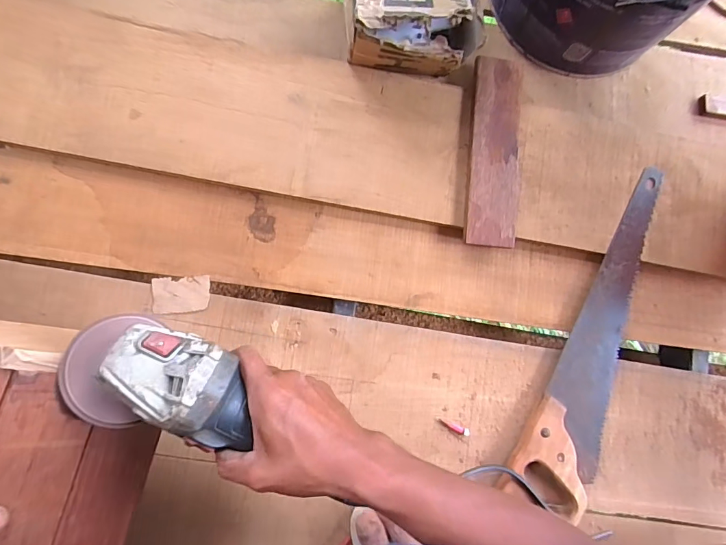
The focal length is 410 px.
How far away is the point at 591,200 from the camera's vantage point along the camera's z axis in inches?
21.57

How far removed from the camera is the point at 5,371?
0.296 metres

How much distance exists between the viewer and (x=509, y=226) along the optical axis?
20.70 inches

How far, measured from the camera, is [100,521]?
0.358 metres

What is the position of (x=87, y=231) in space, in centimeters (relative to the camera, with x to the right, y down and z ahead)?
(-33.3, -5.0, 50.0)

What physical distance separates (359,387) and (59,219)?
41.6 cm

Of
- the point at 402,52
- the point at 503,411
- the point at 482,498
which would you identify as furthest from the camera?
the point at 503,411

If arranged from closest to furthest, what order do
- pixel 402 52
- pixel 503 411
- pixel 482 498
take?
1. pixel 482 498
2. pixel 402 52
3. pixel 503 411

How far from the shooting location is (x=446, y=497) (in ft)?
1.015

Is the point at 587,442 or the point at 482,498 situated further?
the point at 587,442

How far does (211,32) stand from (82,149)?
21.9 centimetres

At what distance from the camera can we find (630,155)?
0.557 meters

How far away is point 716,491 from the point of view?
0.544 meters

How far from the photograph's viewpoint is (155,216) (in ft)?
1.670

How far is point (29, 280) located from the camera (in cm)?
48.3

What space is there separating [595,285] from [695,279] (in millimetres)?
141

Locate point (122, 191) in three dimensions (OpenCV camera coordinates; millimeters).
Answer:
(-296, -100, 508)

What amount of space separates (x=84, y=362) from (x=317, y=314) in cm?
25.2

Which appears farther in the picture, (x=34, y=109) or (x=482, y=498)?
(x=34, y=109)

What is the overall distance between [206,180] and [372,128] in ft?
0.722

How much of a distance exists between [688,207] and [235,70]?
62.2 centimetres

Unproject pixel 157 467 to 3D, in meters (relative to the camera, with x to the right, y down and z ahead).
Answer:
(-0.233, 0.222, 0.470)

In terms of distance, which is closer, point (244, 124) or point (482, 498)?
point (482, 498)
